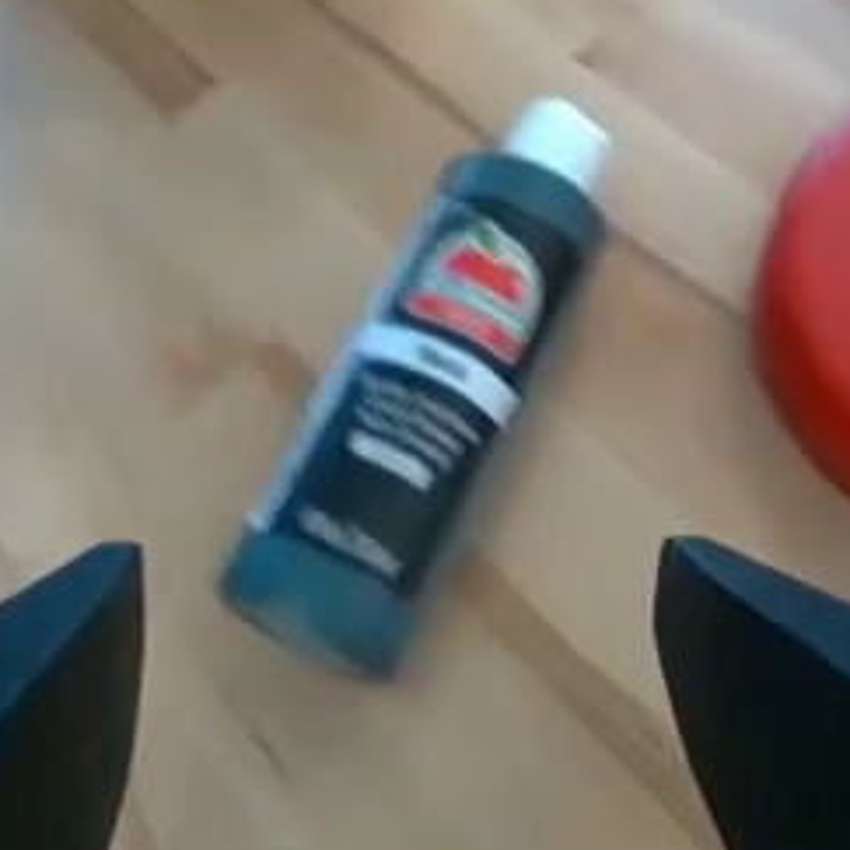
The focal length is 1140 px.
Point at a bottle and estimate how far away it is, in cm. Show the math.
Position in the image: (425, 386)
Opposite edges: (351, 336), (515, 415)
Apparent size = sqrt((515 - 351)**2 + (415 - 336)**2) = 182 px
True size ~ 4.5 cm
Distance from the camera = focal length * true size / apparent size = 1140 * 4.5 / 182 = 28.2 cm
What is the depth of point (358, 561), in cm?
26.1
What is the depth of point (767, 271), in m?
0.296
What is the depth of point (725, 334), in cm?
31.2
